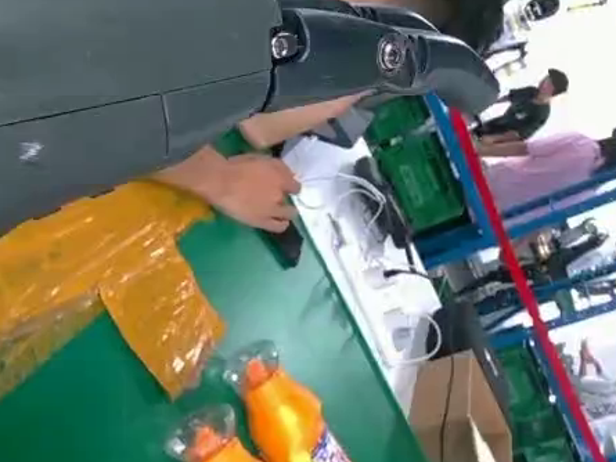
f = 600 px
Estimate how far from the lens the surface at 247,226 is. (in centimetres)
75.9 cm

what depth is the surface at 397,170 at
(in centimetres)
243.1 cm

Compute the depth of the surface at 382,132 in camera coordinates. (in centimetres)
244.3 cm

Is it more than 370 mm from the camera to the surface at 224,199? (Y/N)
Y

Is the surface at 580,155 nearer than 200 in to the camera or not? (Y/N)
Y

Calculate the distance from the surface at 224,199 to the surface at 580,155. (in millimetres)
2411 mm

